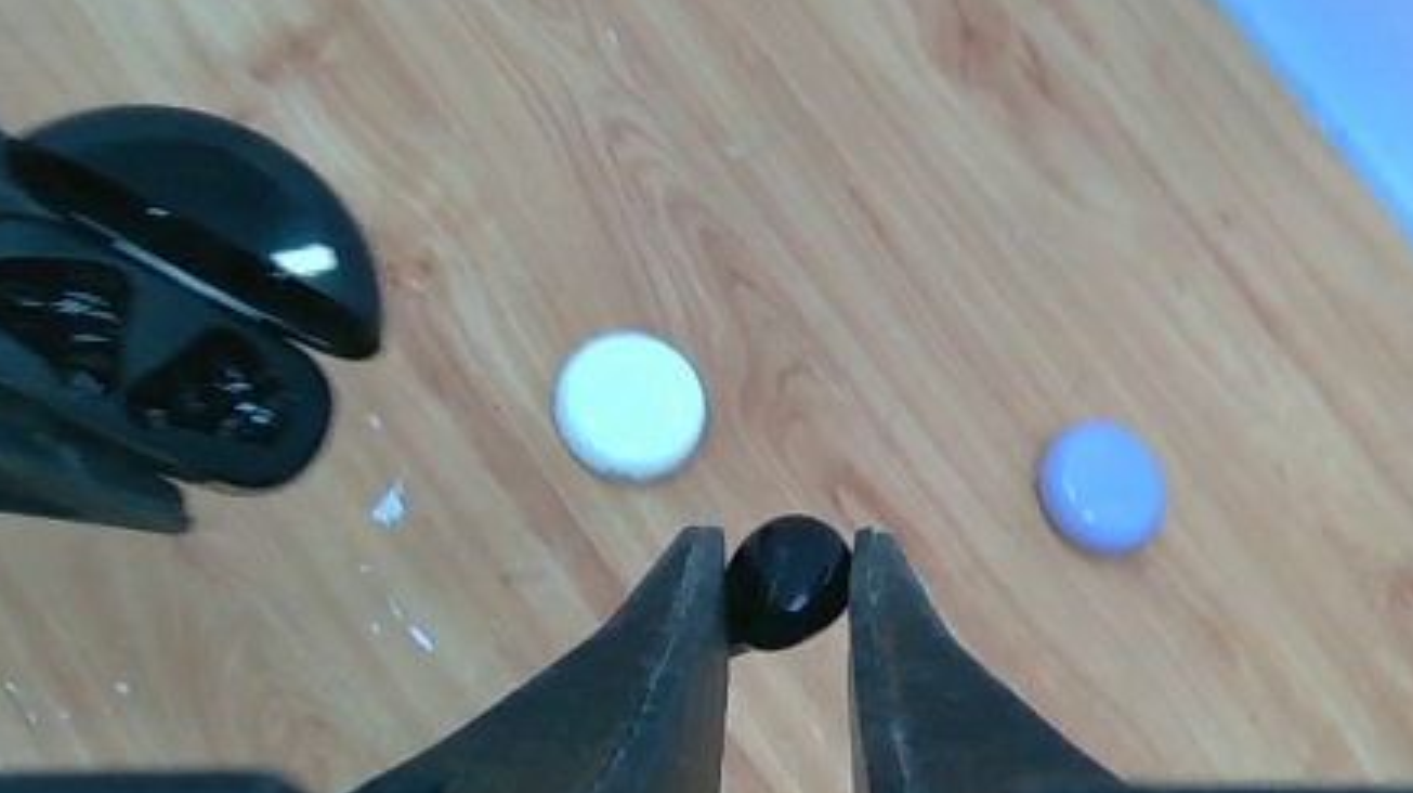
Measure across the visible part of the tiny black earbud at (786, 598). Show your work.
Physical span ≈ 1.5 cm
Edges: (786, 518), (786, 648)
Span in the image = 648 − 518 = 130 px
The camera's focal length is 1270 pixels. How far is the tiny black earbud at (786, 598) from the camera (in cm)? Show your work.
Depth = focal length × physical span / span in the image = 1270 × 1.5 / 130 = 14.7 cm
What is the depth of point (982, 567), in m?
0.458
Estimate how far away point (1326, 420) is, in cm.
55.4
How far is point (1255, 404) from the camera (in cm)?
54.2
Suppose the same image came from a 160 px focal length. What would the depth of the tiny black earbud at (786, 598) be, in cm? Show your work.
Depth = focal length × physical span / span in the image = 160 × 1.5 / 130 = 1.8 cm
